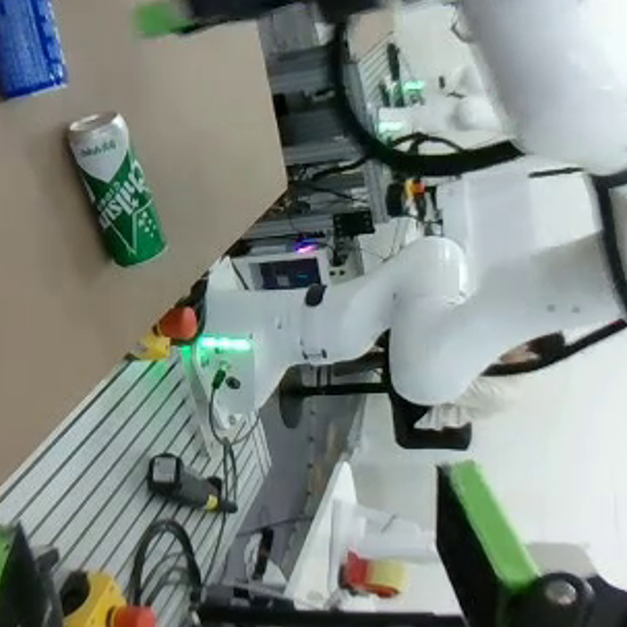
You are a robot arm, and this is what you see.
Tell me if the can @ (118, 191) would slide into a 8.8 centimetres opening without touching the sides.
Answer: Yes.
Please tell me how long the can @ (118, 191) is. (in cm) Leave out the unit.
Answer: 14.0
